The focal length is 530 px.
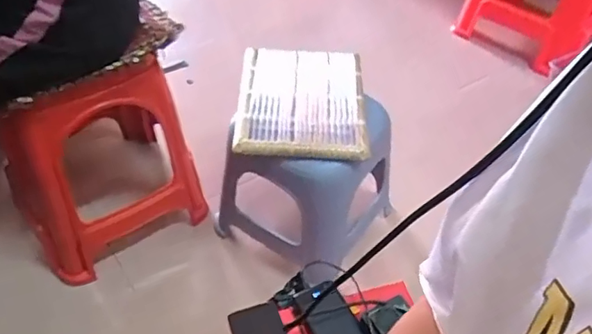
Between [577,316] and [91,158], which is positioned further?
[91,158]

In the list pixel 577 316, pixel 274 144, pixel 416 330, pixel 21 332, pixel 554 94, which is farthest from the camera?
pixel 21 332

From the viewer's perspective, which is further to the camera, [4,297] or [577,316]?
[4,297]

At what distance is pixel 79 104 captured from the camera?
861 mm

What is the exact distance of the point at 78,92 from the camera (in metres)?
0.844

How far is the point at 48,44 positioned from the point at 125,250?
52.7cm

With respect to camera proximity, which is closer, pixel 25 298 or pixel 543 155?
pixel 543 155

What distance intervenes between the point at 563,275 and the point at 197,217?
1.013m

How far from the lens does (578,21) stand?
5.206 feet

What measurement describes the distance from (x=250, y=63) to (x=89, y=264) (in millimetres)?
511

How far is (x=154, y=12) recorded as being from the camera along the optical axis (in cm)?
96.1

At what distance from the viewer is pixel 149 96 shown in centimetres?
93.5

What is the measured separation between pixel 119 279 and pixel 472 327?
3.078 feet

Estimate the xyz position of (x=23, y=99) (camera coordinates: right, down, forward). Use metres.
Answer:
(-0.406, -0.100, 0.792)

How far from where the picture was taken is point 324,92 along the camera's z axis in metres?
1.010

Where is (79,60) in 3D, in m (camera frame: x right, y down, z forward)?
(-0.326, -0.160, 0.802)

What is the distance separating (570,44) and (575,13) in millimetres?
90

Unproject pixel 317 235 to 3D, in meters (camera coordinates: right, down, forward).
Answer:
(0.041, 0.133, 1.037)

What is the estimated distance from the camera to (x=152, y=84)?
36.13 inches

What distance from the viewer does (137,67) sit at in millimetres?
869

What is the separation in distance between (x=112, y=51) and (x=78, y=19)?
94 mm

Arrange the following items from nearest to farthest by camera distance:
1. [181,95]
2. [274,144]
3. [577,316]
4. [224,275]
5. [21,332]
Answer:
[577,316], [274,144], [21,332], [224,275], [181,95]

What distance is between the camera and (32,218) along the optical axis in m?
0.982
